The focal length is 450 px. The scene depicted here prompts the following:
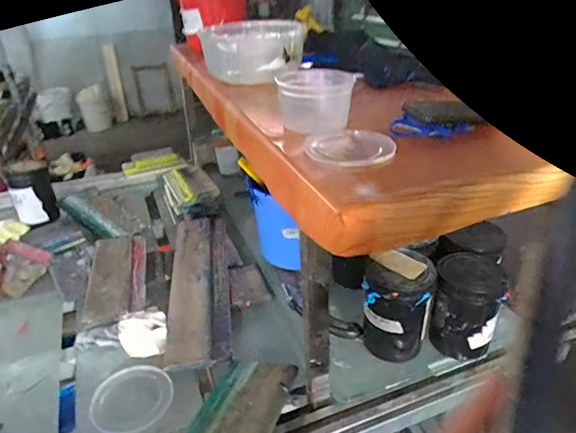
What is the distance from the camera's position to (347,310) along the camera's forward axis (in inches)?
35.47

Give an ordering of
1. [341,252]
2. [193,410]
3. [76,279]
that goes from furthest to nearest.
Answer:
[76,279], [193,410], [341,252]

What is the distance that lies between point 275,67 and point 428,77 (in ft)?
1.05

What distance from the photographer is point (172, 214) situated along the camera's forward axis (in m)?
1.26

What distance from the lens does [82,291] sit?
3.314 feet

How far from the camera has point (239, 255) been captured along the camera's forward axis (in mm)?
1119

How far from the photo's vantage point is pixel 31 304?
0.98 m

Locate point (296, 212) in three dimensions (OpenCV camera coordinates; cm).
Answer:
(1.0, -0.5, 55.4)

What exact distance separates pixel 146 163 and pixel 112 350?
87.9 centimetres

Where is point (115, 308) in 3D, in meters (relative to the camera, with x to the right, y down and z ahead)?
(-0.341, 0.181, 0.884)

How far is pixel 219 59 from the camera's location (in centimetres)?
96.1

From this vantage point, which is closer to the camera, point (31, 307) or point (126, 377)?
point (126, 377)

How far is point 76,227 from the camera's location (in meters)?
1.16

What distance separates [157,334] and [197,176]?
2.004 feet

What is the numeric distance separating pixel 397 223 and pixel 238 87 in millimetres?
559

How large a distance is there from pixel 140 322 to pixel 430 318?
542 millimetres

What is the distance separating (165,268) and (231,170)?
0.48 m

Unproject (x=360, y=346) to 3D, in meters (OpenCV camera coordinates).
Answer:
(0.128, 0.230, 0.790)

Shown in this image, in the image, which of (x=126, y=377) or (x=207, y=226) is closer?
(x=126, y=377)

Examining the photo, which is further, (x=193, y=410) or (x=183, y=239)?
(x=183, y=239)

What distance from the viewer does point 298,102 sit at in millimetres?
705

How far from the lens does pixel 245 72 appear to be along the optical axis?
95.3cm

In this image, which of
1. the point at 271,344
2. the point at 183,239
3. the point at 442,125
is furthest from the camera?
the point at 183,239
